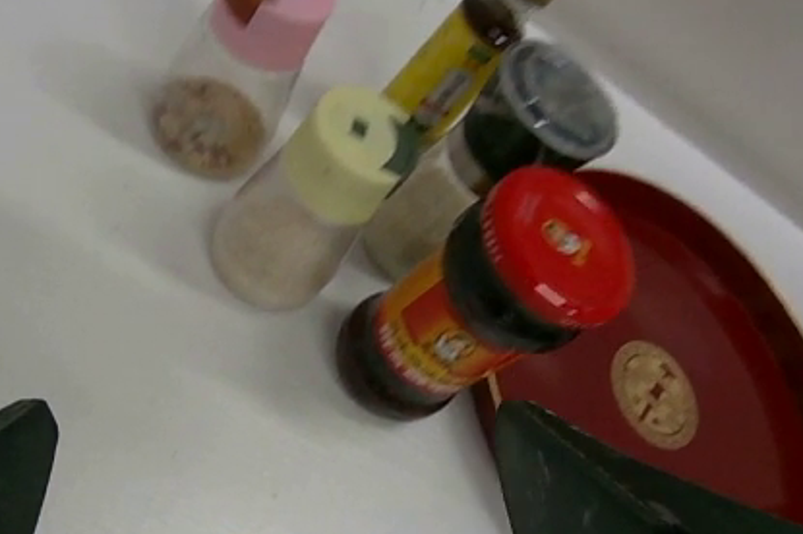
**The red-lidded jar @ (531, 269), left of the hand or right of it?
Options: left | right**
right

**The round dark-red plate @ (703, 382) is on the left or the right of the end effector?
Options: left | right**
right

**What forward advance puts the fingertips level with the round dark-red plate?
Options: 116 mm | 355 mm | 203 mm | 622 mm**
203 mm

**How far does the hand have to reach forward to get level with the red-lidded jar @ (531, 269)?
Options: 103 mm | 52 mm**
103 mm

